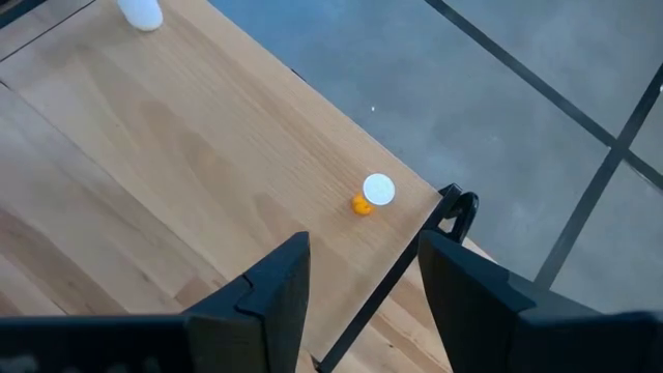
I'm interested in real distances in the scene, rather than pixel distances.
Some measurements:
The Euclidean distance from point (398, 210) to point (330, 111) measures 0.13 meters.
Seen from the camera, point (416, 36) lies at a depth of 1.64 meters.
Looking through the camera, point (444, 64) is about 1.62 meters away.
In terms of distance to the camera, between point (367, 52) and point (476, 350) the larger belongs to point (367, 52).
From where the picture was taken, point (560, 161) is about 1.58 meters away.
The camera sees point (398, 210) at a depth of 0.33 meters.
